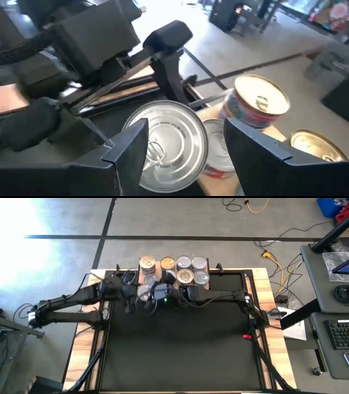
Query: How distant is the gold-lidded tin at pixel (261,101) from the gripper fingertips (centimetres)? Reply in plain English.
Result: It measures 20 centimetres.
